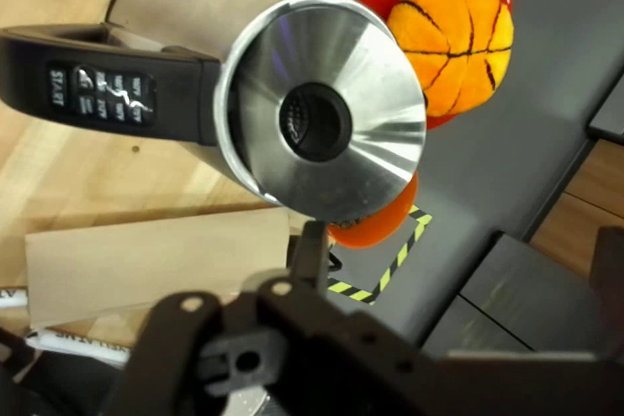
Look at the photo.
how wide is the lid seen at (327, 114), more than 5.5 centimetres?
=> Yes.
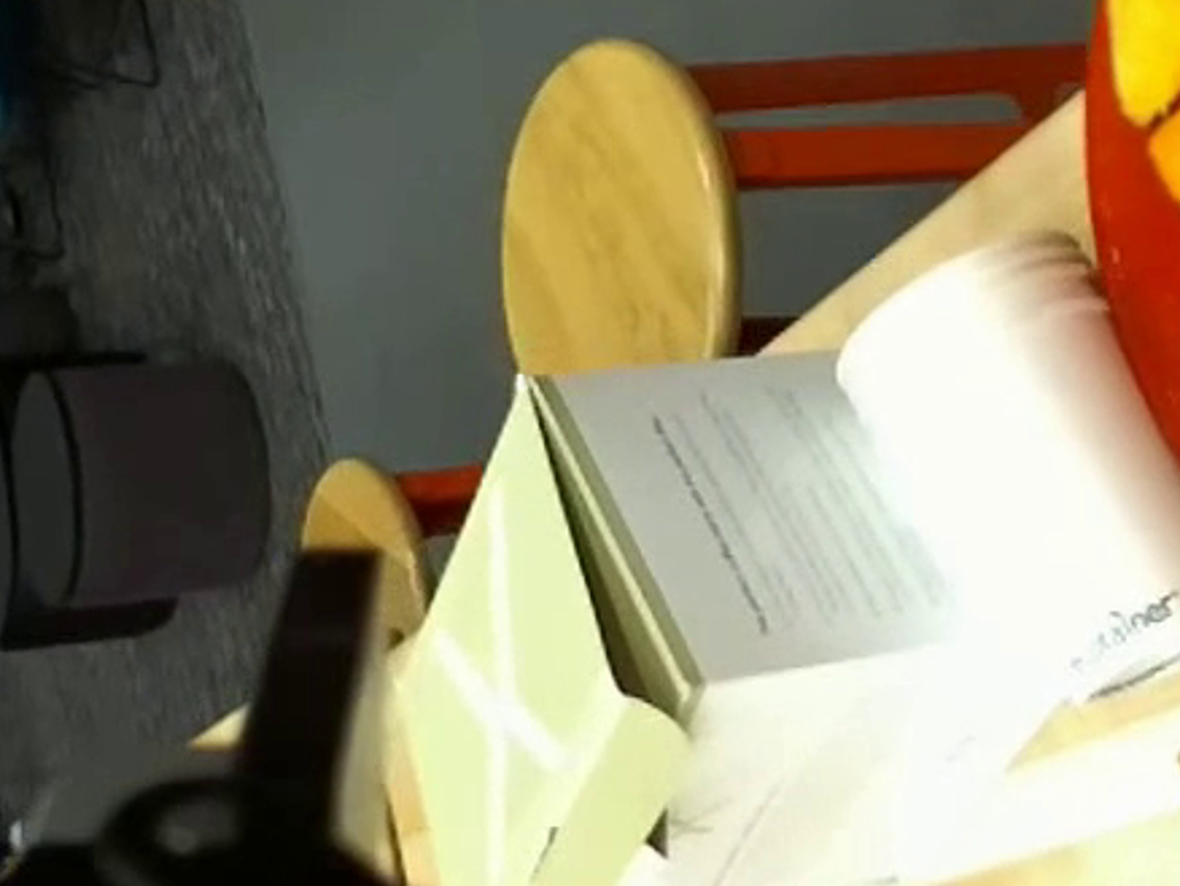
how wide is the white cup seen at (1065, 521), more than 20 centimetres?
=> No.
